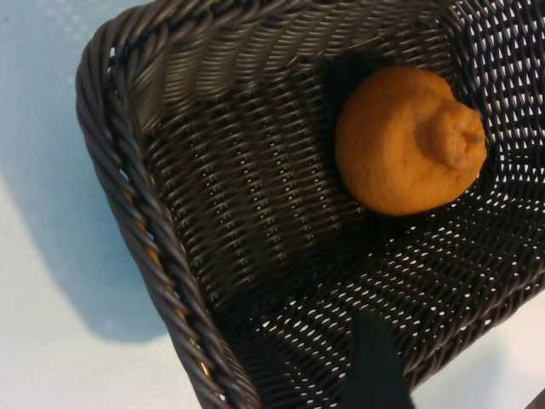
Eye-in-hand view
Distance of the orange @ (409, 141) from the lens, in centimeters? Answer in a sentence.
The orange @ (409, 141) appears at a camera distance of 17.4 cm.
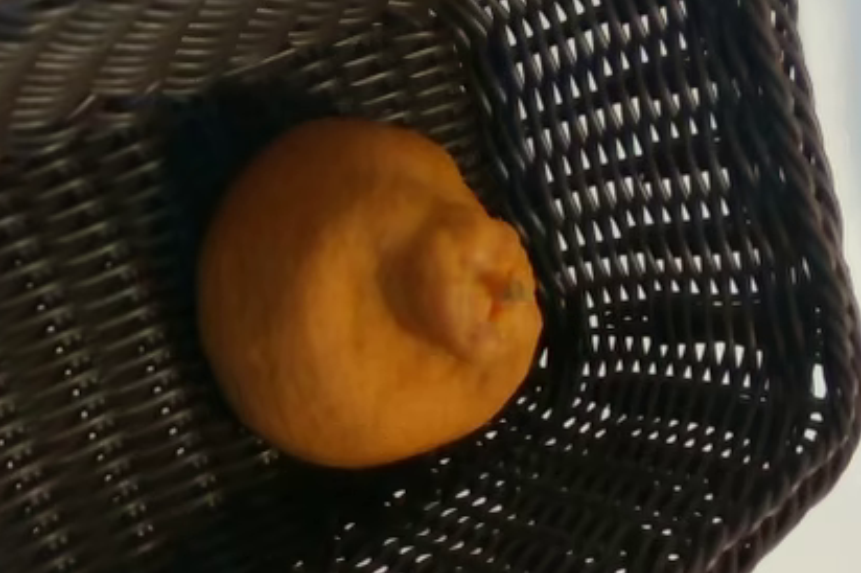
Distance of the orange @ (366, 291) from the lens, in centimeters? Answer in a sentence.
The orange @ (366, 291) appears at a camera distance of 18.3 cm.
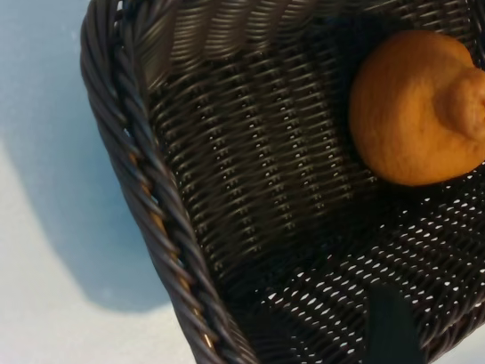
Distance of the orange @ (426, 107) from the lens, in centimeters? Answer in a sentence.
The orange @ (426, 107) appears at a camera distance of 17.6 cm.
